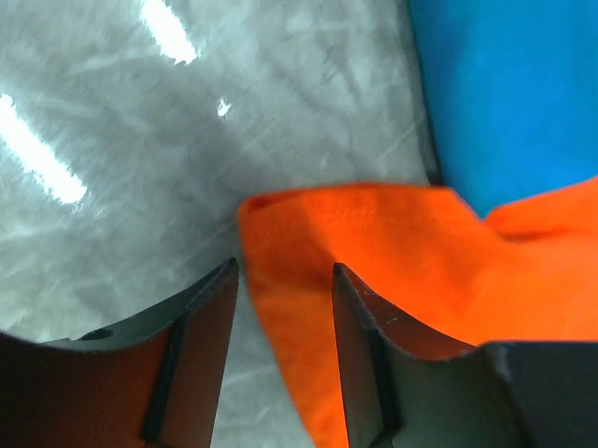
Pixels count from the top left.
Q1. So how far away from us is the teal shirt at [505, 93] in this picture?
A1. 13.3cm

Q2. Give me the depth of pixel [545, 118].
A2. 14.2cm

Q3. what is distance of pixel [111, 267] to the camera
A3. 13.8cm

Q4. Between pixel [370, 265] and pixel [59, 226], which is nearer the lens?
A4. Pixel [59, 226]

Q5. How far is pixel [14, 161] from me, looking through this camera?
A5. 11.7cm

